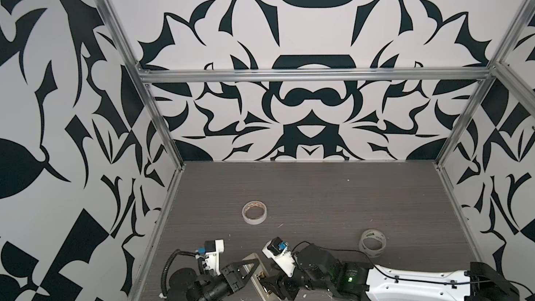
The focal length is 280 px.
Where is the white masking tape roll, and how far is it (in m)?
(254, 212), 1.052 m
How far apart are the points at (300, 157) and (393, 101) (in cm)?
45.3
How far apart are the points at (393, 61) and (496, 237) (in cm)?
68.9
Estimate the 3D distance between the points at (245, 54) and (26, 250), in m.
0.766
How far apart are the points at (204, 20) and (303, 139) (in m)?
0.554
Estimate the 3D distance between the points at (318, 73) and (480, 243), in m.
0.854
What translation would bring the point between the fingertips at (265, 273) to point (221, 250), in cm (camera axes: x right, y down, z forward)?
-10.9, -6.8, -2.4
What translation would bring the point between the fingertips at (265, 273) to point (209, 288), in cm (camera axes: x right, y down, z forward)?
-12.1, 0.8, -8.2
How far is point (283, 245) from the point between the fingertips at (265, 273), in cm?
14.7
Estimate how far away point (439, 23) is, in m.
0.838
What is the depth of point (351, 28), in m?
0.847
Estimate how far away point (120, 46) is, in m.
0.847
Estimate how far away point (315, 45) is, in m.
0.888
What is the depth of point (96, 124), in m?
0.766
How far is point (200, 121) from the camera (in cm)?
110.8
